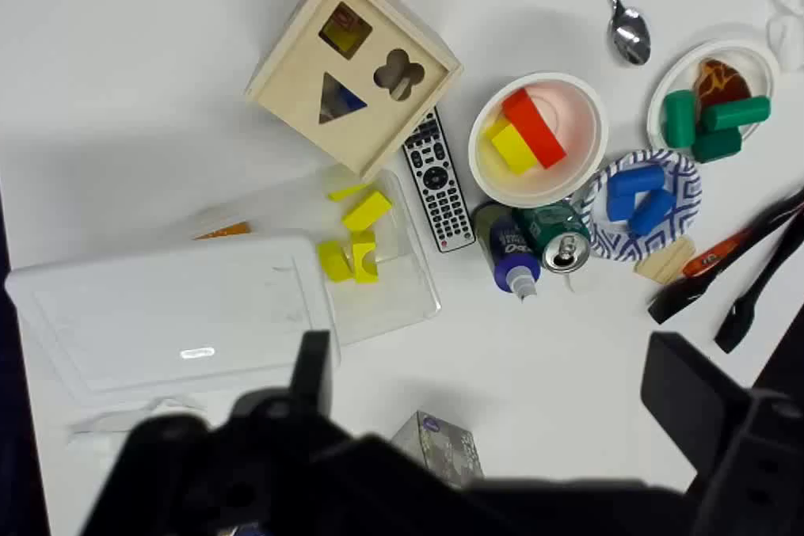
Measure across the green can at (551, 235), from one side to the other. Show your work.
Real span ≈ 6.3 cm
Edges: (532, 247), (581, 219)
Span in the image = √((581 - 532)² + (247 - 219)²) = 56 px
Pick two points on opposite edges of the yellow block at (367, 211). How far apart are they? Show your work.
Real span ≈ 5.9 cm
Edges: (348, 229), (384, 197)
Span in the image = √((384 - 348)² + (229 - 197)²) = 48 px
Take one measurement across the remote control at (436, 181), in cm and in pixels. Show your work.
Real span ≈ 4.9 cm
Edges: (416, 188), (456, 176)
Span in the image = √((456 - 416)² + (188 - 176)²) = 42 px
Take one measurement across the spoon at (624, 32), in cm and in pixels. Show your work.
Real span ≈ 4.1 cm
Edges: (609, 32), (649, 32)
Span in the image = 649 - 609 = 40 px
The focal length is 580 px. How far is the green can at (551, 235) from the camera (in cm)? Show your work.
Depth = focal length × real span / span in the image = 580 × 6.3 / 56 = 65.2 cm
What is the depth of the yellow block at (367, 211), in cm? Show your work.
Depth = focal length × real span / span in the image = 580 × 5.9 / 48 = 71.3 cm
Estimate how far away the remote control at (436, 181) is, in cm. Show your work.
Depth = focal length × real span / span in the image = 580 × 4.9 / 42 = 67.7 cm
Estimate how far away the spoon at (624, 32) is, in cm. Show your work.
Depth = focal length × real span / span in the image = 580 × 4.1 / 40 = 59.5 cm
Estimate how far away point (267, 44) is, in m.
0.616
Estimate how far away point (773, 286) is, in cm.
83.0
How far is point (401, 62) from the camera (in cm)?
51.8
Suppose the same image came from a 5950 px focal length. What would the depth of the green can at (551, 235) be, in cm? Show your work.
Depth = focal length × real span / span in the image = 5950 × 6.3 / 56 = 669.4 cm
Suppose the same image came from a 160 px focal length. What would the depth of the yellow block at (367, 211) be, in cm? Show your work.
Depth = focal length × real span / span in the image = 160 × 5.9 / 48 = 19.7 cm
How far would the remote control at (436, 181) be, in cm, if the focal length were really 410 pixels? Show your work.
Depth = focal length × real span / span in the image = 410 × 4.9 / 42 = 47.8 cm
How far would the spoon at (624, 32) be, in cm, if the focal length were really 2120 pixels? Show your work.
Depth = focal length × real span / span in the image = 2120 × 4.1 / 40 = 217.3 cm
